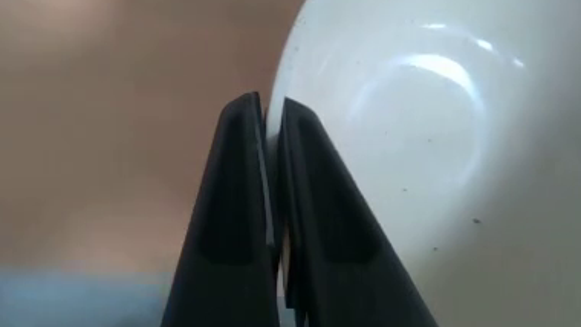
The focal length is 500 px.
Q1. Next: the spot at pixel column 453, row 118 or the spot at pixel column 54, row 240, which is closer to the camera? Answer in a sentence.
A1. The spot at pixel column 54, row 240 is the nearer one.

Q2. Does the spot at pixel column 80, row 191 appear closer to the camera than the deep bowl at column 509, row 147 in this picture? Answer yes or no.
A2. yes

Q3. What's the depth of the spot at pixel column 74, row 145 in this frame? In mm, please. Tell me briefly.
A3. Estimated at 173 millimeters.

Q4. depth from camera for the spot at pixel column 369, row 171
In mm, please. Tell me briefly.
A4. Estimated at 192 millimeters.

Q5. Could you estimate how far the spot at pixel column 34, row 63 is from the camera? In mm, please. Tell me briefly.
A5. 171 millimeters.

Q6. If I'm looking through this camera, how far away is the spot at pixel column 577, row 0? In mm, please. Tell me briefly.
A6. About 178 millimeters.

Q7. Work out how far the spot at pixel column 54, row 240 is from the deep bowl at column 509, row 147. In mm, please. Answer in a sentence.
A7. It comes to 176 millimeters.

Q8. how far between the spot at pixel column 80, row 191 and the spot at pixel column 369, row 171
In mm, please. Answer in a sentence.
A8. It's about 107 millimeters.

